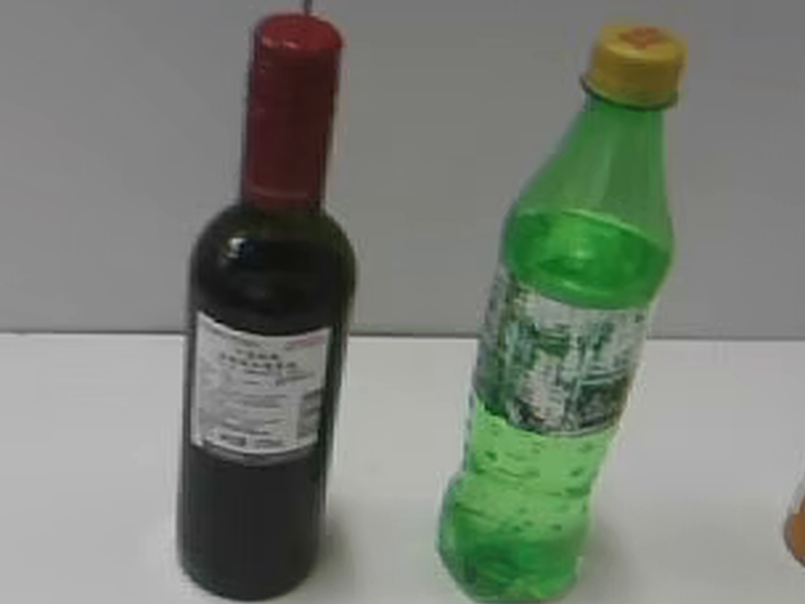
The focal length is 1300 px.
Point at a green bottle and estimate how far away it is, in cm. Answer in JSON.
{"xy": [589, 231], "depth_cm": 44.0}
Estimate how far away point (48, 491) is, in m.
0.555
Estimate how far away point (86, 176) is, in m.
0.601
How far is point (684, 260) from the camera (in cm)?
67.7
